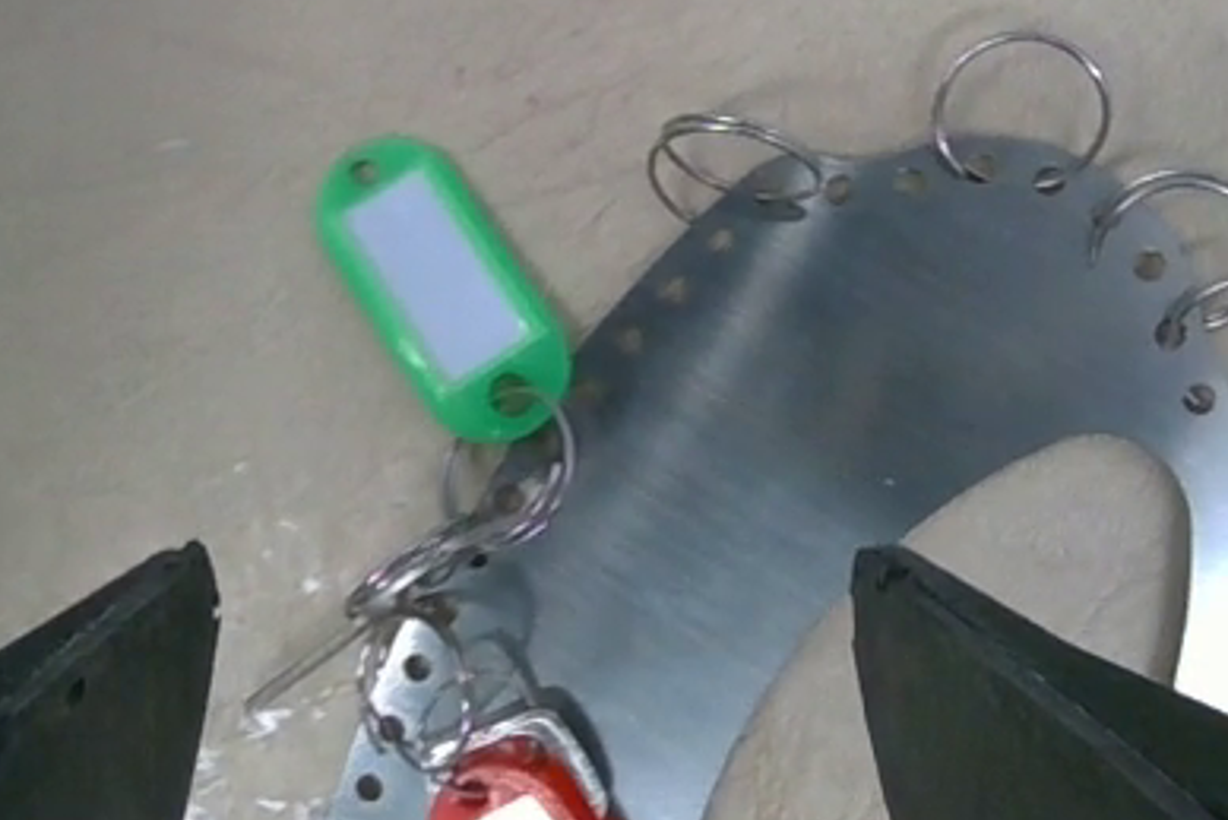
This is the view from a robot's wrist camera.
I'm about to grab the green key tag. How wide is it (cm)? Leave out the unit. 2.3
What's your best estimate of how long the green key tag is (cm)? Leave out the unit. 4.9
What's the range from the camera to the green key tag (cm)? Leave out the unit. 19.4
